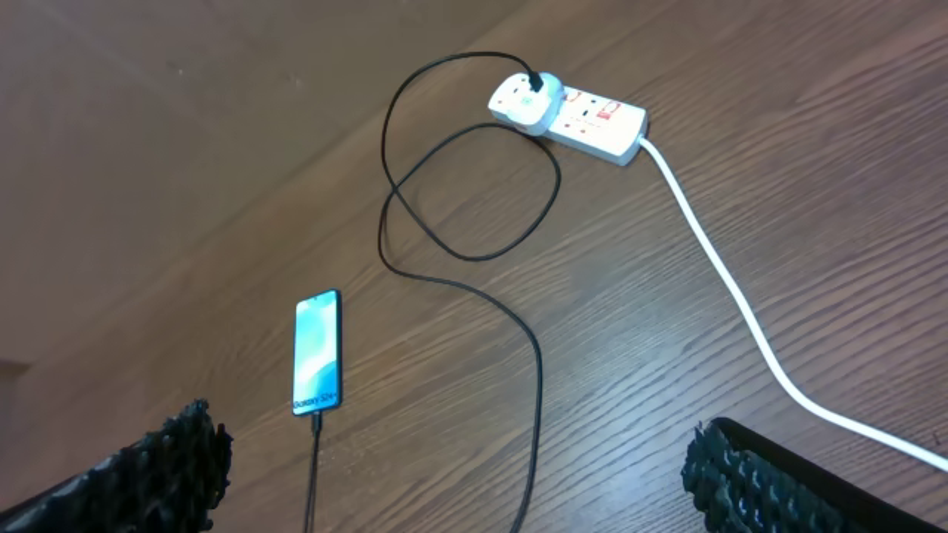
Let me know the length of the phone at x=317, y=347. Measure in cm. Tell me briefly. It measures roughly 15.5 cm.
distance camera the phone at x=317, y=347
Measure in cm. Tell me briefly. Estimated at 63.1 cm.
